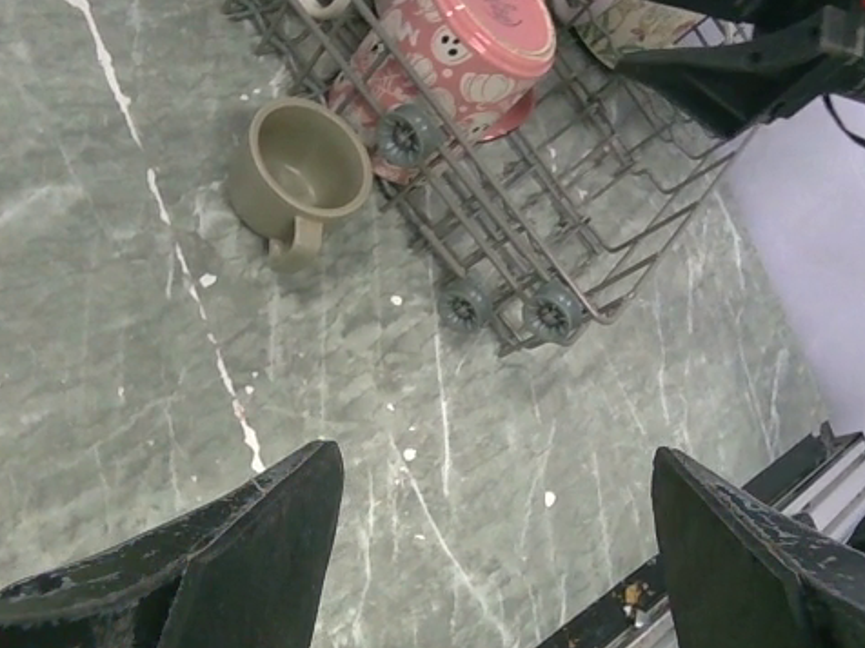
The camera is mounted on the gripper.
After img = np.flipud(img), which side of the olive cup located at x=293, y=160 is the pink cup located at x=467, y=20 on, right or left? right
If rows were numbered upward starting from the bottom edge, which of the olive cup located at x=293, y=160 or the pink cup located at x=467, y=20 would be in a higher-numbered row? the pink cup
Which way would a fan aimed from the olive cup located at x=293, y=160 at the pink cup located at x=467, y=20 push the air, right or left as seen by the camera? right
